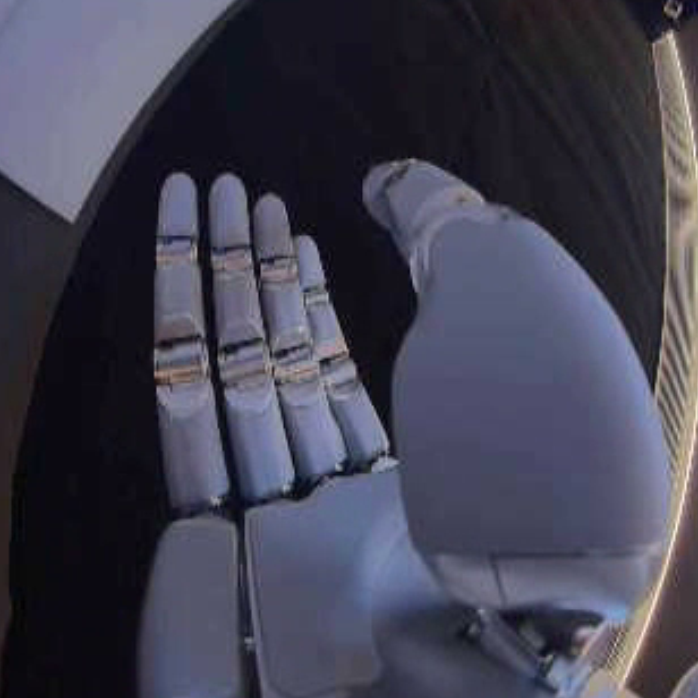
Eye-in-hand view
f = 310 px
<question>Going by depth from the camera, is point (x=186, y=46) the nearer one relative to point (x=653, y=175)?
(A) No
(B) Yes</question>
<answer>B</answer>
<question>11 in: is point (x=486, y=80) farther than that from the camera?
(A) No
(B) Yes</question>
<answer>B</answer>
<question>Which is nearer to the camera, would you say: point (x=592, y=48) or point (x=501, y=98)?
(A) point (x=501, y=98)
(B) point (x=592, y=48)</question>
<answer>A</answer>
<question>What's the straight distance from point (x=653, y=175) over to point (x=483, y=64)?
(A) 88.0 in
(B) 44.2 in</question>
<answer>B</answer>
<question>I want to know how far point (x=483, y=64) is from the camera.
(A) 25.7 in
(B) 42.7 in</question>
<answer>A</answer>
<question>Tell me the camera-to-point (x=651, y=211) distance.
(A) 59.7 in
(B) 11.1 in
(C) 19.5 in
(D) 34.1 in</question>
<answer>D</answer>
